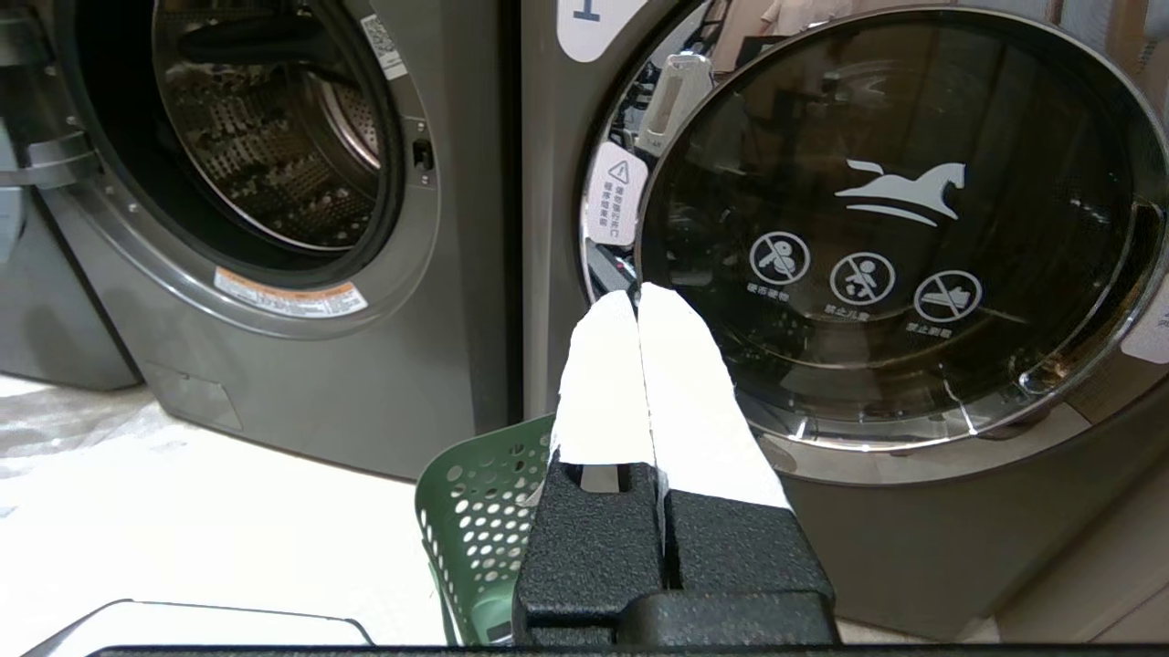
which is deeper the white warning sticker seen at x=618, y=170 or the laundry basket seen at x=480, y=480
the laundry basket
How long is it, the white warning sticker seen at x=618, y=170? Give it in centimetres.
9.4 centimetres
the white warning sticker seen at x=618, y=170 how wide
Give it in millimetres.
50 millimetres
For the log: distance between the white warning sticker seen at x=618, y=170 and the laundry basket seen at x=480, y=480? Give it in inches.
15.8 inches
